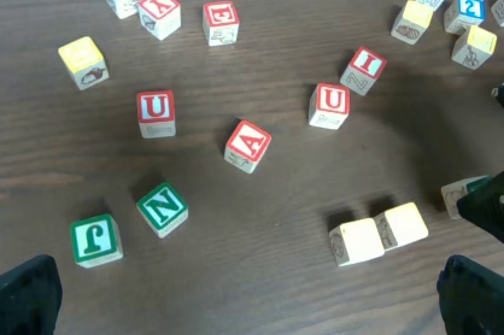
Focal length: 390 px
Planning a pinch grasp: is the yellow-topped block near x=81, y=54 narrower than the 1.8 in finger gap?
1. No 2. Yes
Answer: 2.
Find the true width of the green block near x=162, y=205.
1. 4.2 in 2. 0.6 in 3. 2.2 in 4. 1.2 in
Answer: 4.
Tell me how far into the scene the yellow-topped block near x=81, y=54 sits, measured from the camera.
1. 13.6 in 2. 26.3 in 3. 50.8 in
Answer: 1.
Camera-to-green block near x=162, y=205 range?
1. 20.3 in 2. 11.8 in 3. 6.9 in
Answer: 2.
